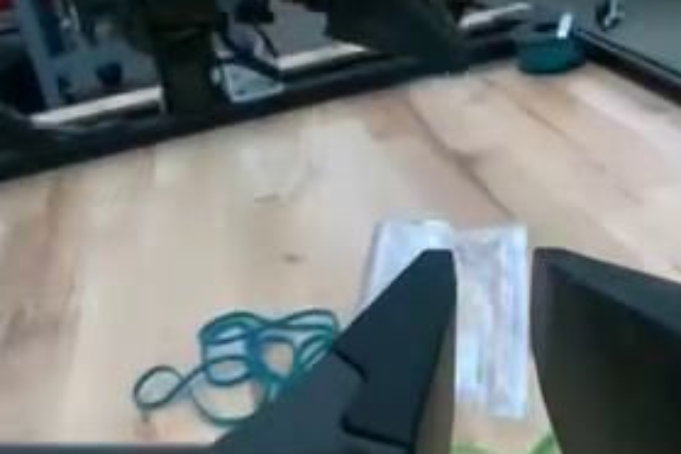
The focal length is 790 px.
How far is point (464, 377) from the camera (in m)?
0.37
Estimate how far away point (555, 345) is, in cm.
9.5
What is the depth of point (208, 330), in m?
0.43
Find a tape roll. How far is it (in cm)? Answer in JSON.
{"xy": [543, 40], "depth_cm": 71.8}
